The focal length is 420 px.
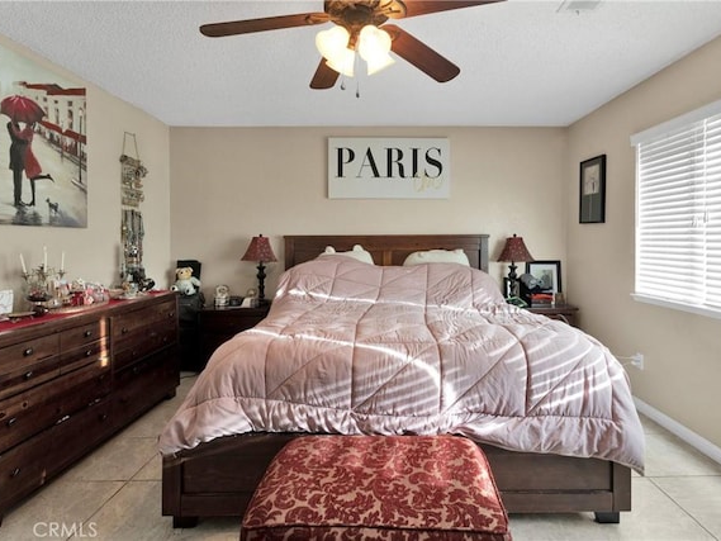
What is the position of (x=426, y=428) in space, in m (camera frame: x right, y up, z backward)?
(0.28, -0.66, -1.75)

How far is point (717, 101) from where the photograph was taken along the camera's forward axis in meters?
2.31

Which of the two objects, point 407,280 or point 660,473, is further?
point 407,280

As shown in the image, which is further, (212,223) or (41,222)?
(212,223)

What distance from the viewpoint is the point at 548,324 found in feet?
7.57

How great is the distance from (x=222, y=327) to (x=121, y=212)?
1.29 m

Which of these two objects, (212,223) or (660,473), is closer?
(660,473)

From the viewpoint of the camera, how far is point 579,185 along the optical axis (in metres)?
3.91

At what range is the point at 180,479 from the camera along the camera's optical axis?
1.79 meters

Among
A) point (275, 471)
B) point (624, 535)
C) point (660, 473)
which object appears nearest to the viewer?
point (275, 471)

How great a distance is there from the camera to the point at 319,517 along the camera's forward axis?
1.20m

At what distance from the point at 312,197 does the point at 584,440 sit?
318 cm

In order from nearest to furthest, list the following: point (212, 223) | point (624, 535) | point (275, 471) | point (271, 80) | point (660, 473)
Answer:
1. point (275, 471)
2. point (624, 535)
3. point (660, 473)
4. point (271, 80)
5. point (212, 223)

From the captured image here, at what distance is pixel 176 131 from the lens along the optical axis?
4214 millimetres

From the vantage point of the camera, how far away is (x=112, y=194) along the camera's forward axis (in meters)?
3.33

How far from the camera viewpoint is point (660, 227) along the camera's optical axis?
2.86 metres

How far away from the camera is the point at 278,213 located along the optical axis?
13.8ft

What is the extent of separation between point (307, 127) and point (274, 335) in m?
2.70

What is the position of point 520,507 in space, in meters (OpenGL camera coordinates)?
(0.69, -1.02, -1.79)

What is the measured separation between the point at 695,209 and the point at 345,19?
7.82 feet

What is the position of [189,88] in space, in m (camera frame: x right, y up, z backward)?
(-1.28, 1.37, -3.17)

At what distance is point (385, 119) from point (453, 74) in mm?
2006

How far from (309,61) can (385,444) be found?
2.36 meters
